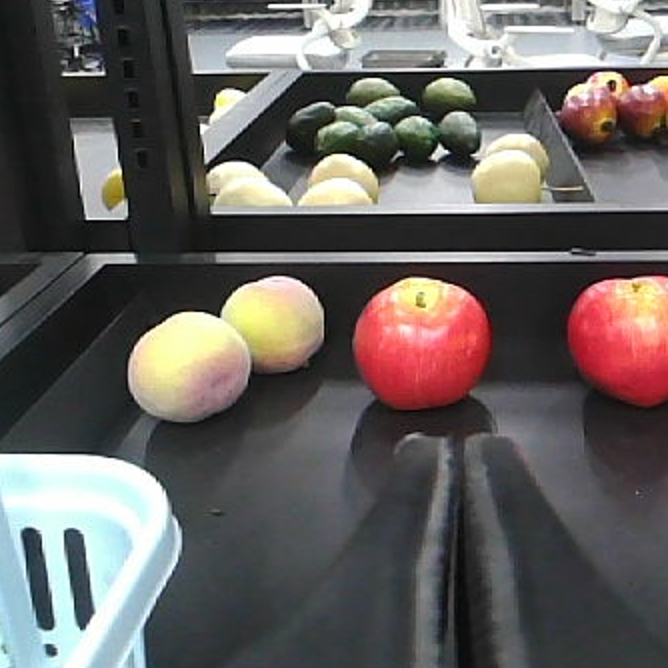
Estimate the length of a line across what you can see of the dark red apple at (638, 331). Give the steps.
True span ≈ 8.9 cm
Endpoints: (638, 279), (638, 405)
Apparent span = 405 − 279 = 126 px
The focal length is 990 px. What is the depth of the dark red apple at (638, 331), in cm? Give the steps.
Distance = focal length × true span / apparent span = 990 × 8.9 / 126 = 69.9 cm
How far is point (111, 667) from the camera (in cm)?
28.3
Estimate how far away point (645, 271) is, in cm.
78.5
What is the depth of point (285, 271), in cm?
80.6
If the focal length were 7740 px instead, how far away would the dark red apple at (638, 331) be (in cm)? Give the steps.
Distance = focal length × true span / apparent span = 7740 × 8.9 / 126 = 546.7 cm
